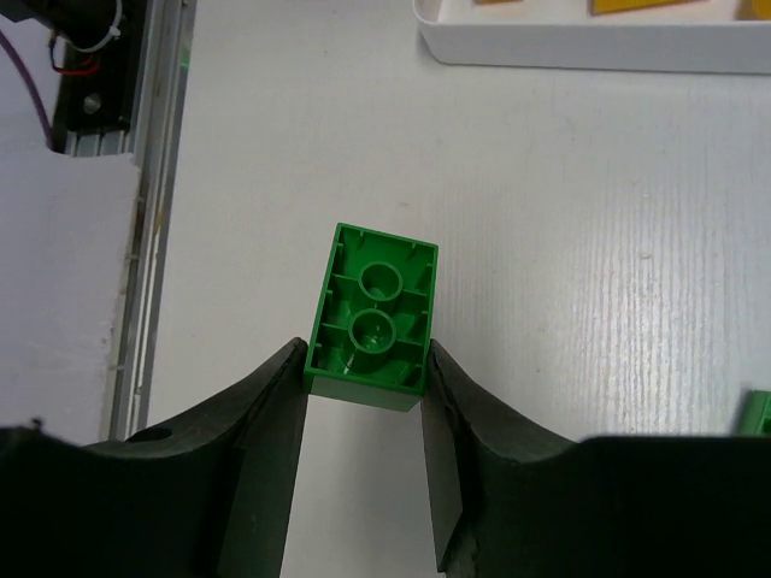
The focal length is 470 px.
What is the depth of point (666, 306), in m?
0.26
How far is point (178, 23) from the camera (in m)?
0.43
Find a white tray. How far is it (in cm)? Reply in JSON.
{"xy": [696, 36], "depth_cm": 24.4}
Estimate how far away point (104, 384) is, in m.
0.39
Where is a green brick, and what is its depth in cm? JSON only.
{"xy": [368, 352], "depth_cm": 12.4}
